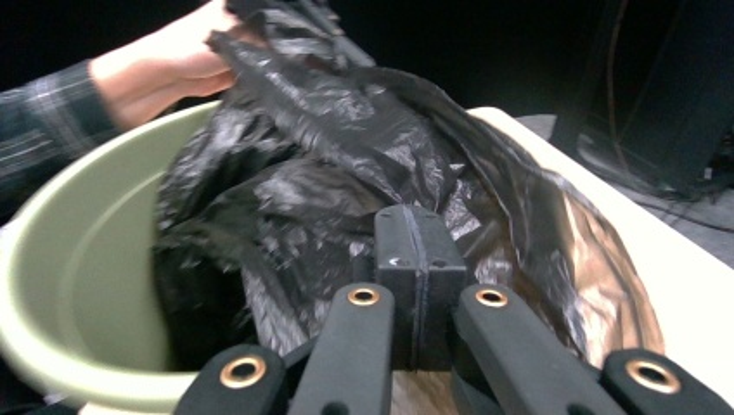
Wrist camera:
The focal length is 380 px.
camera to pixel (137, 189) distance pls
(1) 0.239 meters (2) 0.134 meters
1
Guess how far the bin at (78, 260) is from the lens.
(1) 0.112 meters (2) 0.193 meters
2
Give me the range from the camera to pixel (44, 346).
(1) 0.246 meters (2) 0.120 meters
2
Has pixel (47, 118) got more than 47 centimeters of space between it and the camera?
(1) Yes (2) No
2
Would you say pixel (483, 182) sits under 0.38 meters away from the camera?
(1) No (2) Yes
2
